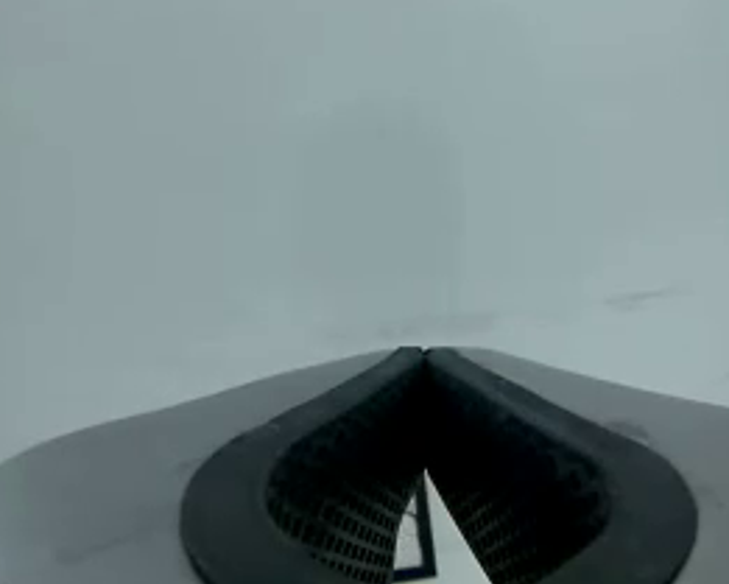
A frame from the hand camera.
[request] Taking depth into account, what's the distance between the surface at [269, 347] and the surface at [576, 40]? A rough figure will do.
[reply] It's about 0.63m.
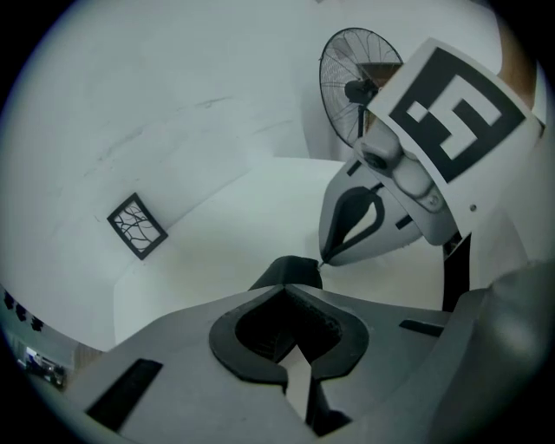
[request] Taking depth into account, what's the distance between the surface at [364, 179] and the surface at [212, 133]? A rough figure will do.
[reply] It's about 0.45m.
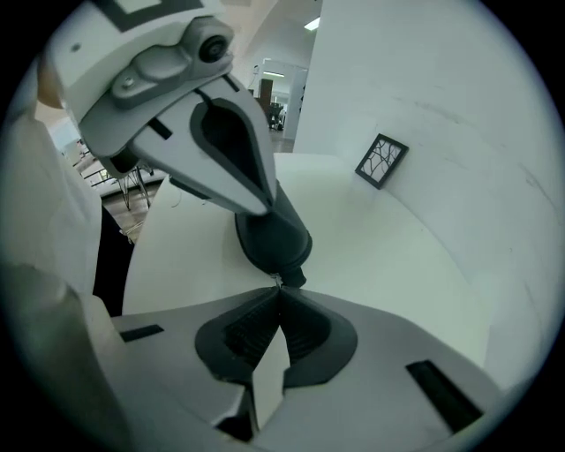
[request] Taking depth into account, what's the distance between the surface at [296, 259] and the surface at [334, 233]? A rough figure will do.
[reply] It's about 0.12m.
